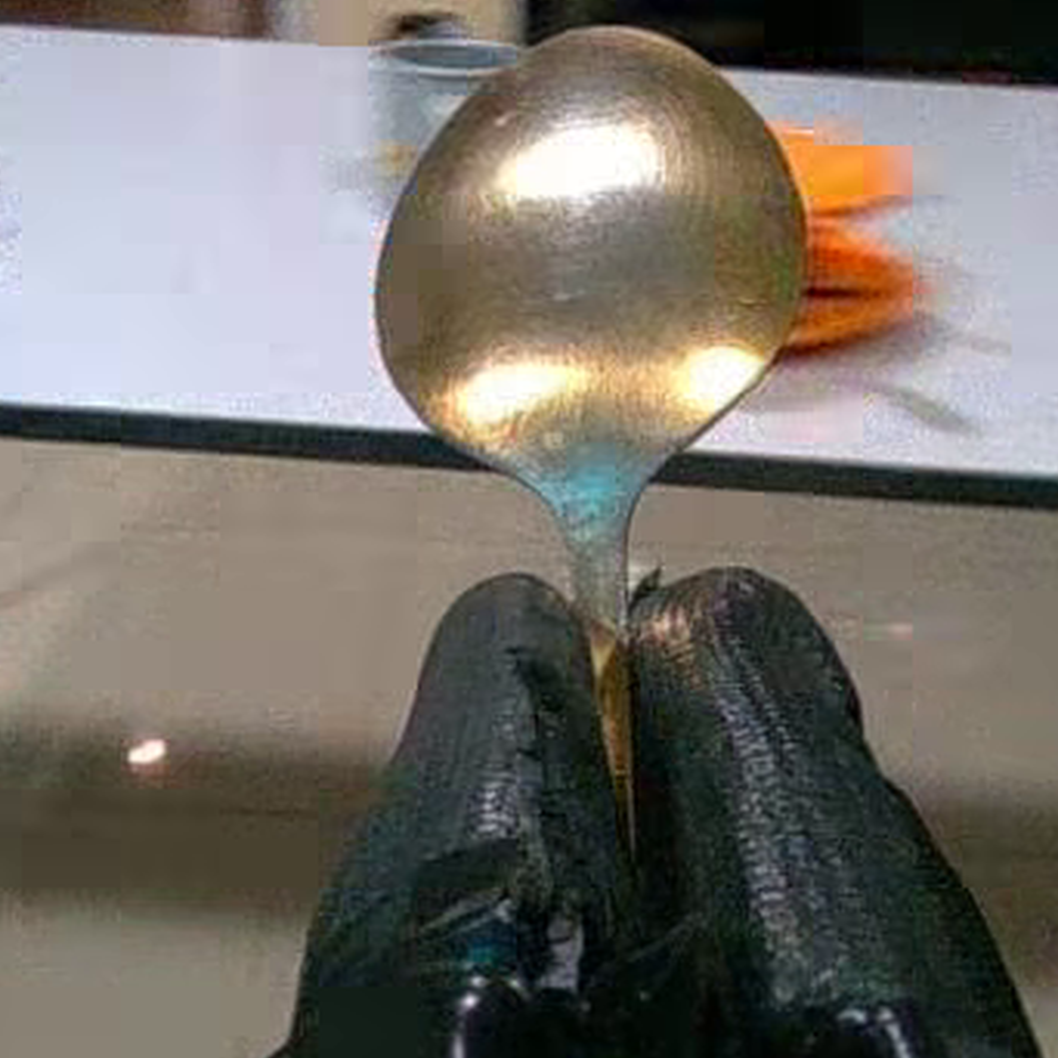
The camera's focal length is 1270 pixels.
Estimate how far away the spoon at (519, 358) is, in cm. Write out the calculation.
Real size ≈ 3.4 cm
Edges: (378, 305), (704, 429)
Size in the image = √((704 - 378)² + (429 - 305)²) = 349 px
Distance = focal length × real size / size in the image = 1270 × 3.4 / 349 = 12.4 cm
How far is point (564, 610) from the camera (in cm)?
9.8
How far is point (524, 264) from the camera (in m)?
0.118
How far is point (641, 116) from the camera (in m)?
0.118
